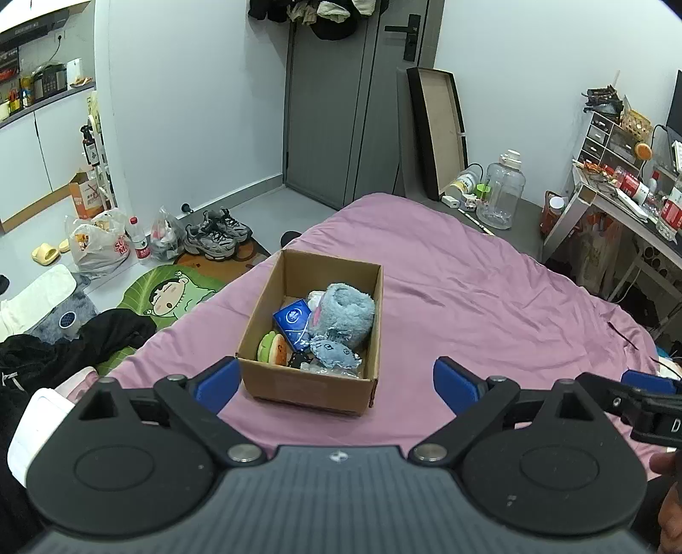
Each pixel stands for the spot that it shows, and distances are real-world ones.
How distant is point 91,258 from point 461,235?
1.358 metres

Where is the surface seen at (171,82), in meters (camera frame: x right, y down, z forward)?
(-0.676, -0.813, 0.961)

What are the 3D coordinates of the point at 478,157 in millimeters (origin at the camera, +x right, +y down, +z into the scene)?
(538, -485, 1071)

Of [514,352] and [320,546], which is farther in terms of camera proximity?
[514,352]

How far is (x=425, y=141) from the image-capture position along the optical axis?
2.724 feet

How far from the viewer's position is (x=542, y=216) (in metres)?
0.883

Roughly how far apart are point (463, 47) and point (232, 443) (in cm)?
129.2

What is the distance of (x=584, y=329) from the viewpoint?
0.494m

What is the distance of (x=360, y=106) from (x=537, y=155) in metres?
0.786

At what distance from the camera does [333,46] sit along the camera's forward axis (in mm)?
1156

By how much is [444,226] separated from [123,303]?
1.140m

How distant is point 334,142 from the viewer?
57.23 inches

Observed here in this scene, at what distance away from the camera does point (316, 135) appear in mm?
1498

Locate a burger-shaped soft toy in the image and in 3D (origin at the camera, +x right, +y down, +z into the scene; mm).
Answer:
(275, 348), at (-78, 80, 382)

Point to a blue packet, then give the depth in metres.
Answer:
[294,320], 0.445 metres

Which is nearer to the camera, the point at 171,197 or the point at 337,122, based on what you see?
the point at 171,197

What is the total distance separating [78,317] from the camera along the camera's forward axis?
0.916 metres

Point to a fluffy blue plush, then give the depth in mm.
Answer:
(348, 313), 398 mm

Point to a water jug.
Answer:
(501, 192)

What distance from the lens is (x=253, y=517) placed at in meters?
0.041

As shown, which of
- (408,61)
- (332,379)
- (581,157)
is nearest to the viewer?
(332,379)

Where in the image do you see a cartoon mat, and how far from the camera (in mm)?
(171, 294), 1087 mm

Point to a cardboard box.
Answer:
(273, 386)
